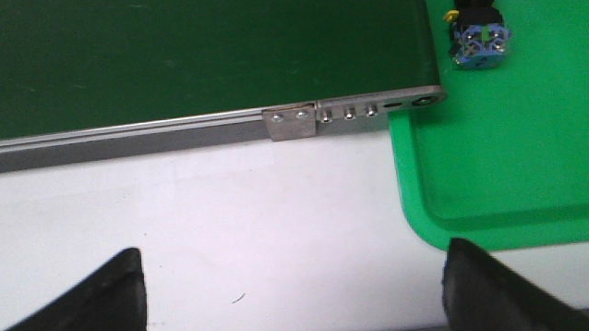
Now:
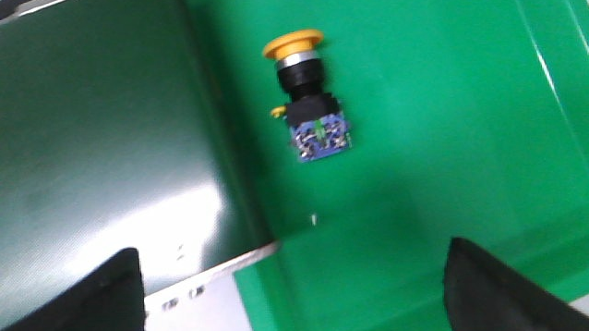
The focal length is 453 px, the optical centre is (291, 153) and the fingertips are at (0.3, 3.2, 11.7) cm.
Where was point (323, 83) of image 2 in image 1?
[492, 3]
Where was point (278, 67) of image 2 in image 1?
out of view
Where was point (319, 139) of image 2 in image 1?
[484, 41]
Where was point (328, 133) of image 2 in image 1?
[491, 39]
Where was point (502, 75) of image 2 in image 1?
out of view
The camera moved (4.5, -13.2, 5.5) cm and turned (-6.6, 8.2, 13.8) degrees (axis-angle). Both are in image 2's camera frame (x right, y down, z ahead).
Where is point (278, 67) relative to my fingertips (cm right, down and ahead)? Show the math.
Match in image 1: out of view, so can't triangulate
Depth ≈ 27.4 cm
Right of the camera = (x − centre x) × depth ÷ focal length = (278 − 291) × 27.4 ÷ 453 = -0.8 cm
Down from the camera = (y − centre y) × depth ÷ focal length = (67 − 153) × 27.4 ÷ 453 = -5.2 cm
Offset = (right, down, depth) − fingertips = (-0.8, -5.2, 27.4) − (0.3, 3.2, 11.7) = (-1.1, -8.4, 15.7) cm
Between the fingers? no
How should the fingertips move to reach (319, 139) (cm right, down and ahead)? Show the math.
Match in image 1: (484, 41)
Lens distortion: small
Corrected for the turn = (484, 41) rotated by (6.6, -8.2, -13.8) degrees = (380, -45)
Disparity in y = -45 − 139 = -184 px
Pixels from centre = -45 − 153 = -198 px
Depth = (focal length × move down − pixels from centre × move ahead) ÷ disparity = (453 × (-13.2) − (-198) × 5.5) ÷ (-184) = (-5979.6 − (-1089)) ÷ (-184) = -4890.6 ÷ (-184) = 26.6 cm
Right of the camera = (x − centre x) × depth ÷ focal length = (319 − 291) × 26.6 ÷ 453 = 1.6 cm
Down from the camera = (y − centre y) × depth ÷ focal length = (139 − 153) × 26.6 ÷ 453 = -0.8 cm
Offset = (right, down, depth) − fingertips = (1.6, -0.8, 26.6) − (0.3, 3.2, 11.7) = (1.3, -4.0, 14.9) cm
Between the fingers? no
